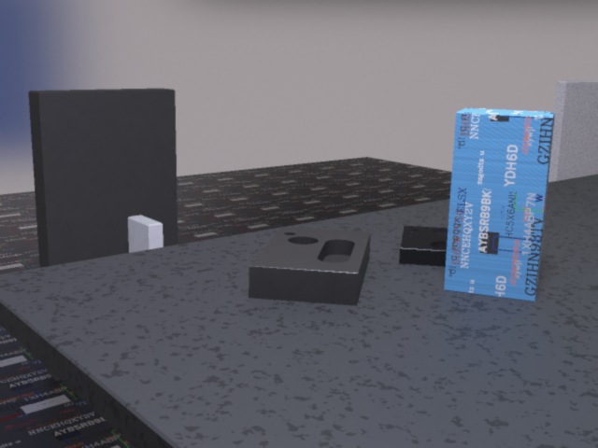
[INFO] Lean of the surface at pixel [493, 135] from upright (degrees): 0
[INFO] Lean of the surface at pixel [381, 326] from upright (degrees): 90
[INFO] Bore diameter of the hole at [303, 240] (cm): 4
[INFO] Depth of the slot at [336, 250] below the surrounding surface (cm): 2
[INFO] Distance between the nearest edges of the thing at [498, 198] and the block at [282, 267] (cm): 9
